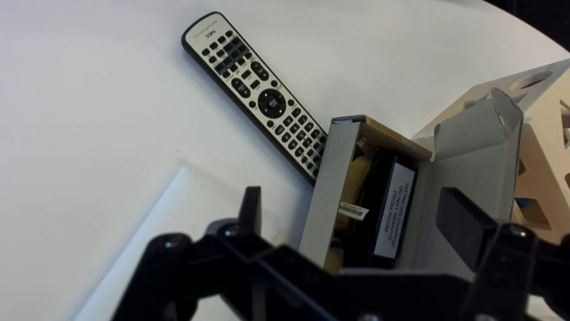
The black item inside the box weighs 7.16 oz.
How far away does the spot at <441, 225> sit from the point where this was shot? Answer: It's 15.4 cm away.
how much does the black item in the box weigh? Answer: 7.16 oz
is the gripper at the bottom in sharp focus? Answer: No, the black gripper parts at the bottom look a bit blurry.
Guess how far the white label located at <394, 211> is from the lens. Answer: The camera is 35.5 cm from the white label located at <394, 211>.
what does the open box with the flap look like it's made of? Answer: It looks like it's made of cardboard.
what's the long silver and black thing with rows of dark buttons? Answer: It's a remote control.
